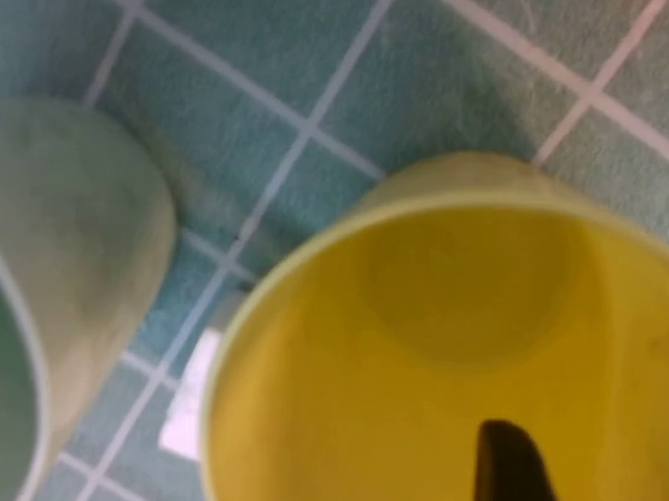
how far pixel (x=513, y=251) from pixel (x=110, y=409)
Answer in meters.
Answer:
about 0.136m
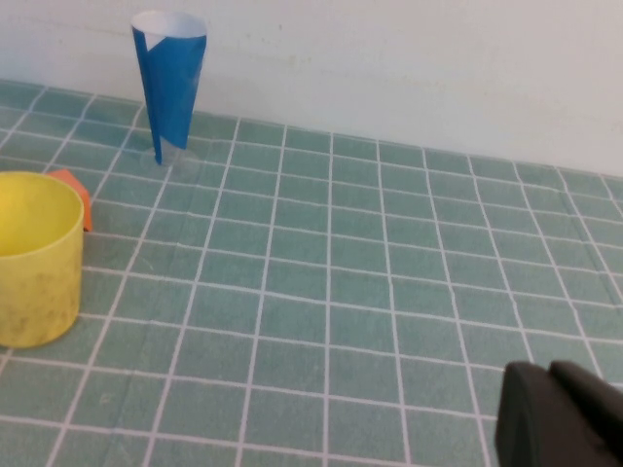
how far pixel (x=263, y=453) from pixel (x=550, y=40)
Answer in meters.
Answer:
about 0.463m
